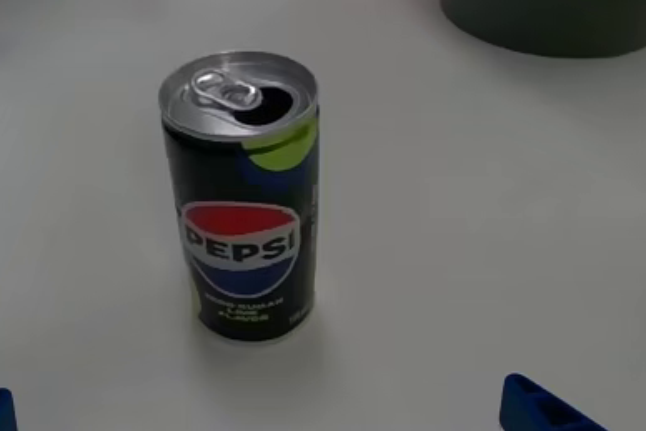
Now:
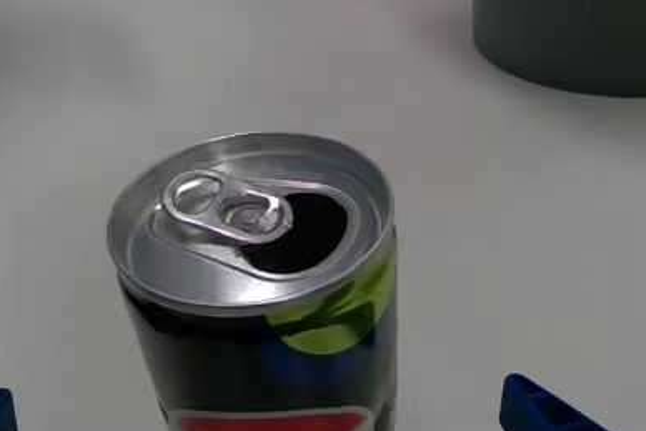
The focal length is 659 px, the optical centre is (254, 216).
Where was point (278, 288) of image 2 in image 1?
[250, 131]
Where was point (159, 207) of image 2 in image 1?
[187, 87]
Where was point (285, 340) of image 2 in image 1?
[251, 158]
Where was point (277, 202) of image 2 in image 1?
[254, 90]
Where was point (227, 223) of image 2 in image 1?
[225, 98]
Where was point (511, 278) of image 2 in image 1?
[424, 178]
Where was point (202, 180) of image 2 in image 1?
[213, 75]
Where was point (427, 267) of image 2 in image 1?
[366, 166]
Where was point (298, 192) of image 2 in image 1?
[267, 86]
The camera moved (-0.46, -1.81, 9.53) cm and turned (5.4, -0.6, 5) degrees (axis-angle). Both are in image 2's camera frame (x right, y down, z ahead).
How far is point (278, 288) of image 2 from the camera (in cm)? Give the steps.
In image 1: (250, 131)
Lens distortion: small
Without the rotation = (250, 131) rotated by (-5.4, 0.6, -5) degrees = (252, 194)
Disparity in y = 194 − 288 = -94 px
Pixels from centre = 194 − 216 = -22 px
Depth = (focal length × move down − pixels from centre × move ahead) ÷ disparity = (659 × (-1.81) − (-22) × 9.53) ÷ (-94) = (-1192.79 − (-209.66)) ÷ (-94) = -983.13 ÷ (-94) = 10.5 cm
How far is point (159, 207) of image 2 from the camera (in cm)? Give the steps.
In image 1: (187, 87)
Lens distortion: small
Without the rotation = (187, 87) rotated by (-5.4, 0.6, -5) degrees = (187, 156)
Disparity in y = 156 − 207 = -51 px
Pixels from centre = 156 − 216 = -60 px
Depth = (focal length × move down − pixels from centre × move ahead) ÷ disparity = (659 × (-1.81) − (-60) × 9.53) ÷ (-51) = (-1192.79 − (-571.8)) ÷ (-51) = -620.99 ÷ (-51) = 12.2 cm
